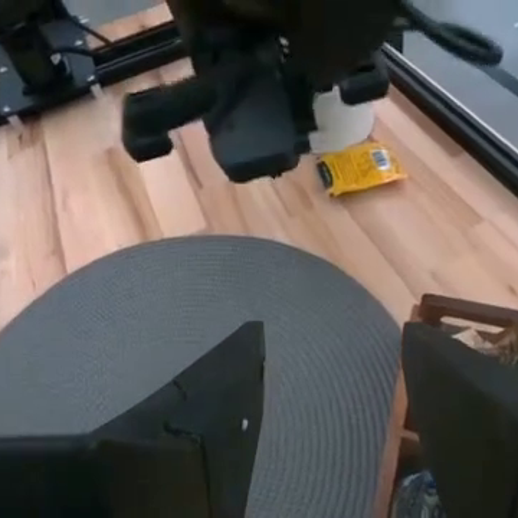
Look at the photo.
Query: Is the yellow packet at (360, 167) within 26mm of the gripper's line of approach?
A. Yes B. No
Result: B.
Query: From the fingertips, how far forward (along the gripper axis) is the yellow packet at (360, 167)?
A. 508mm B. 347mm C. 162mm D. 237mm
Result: B.
